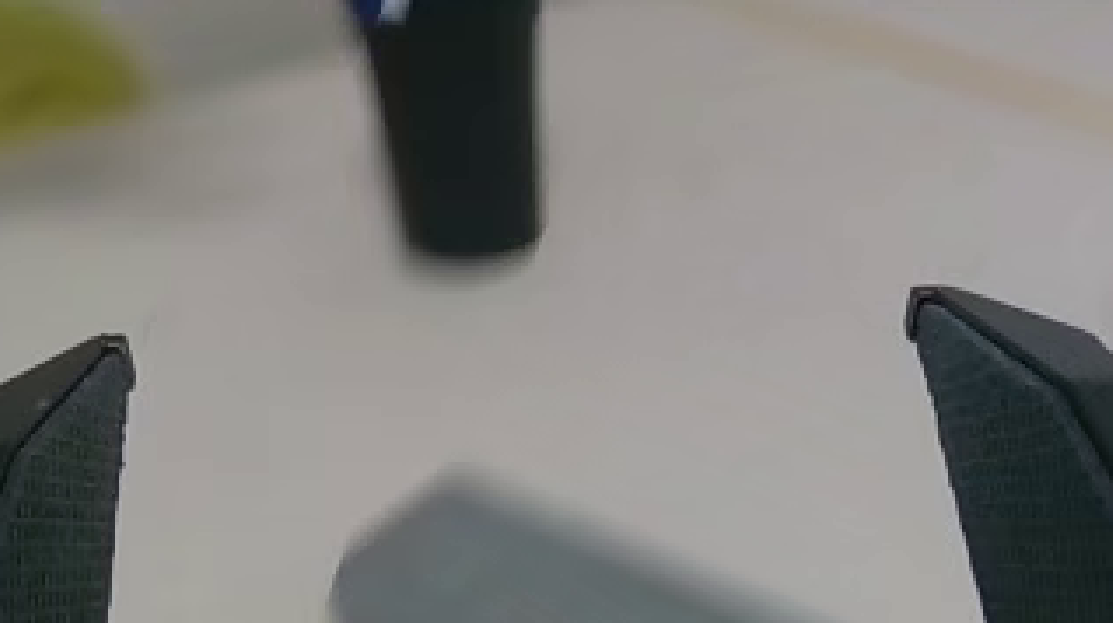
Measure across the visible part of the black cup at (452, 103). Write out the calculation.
True size: about 6.1 cm
Endpoints: (379, 103), (533, 103)
Size in pixels = 533 - 379 = 154 px
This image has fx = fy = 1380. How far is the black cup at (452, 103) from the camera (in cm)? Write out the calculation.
Depth = focal length * true size / size in pixels = 1380 * 6.1 / 154 = 54.7 cm
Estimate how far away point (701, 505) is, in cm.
41.2
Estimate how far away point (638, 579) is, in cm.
34.2
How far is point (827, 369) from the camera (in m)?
0.472
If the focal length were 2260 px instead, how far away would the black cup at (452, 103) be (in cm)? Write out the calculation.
Depth = focal length * true size / size in pixels = 2260 * 6.1 / 154 = 89.5 cm
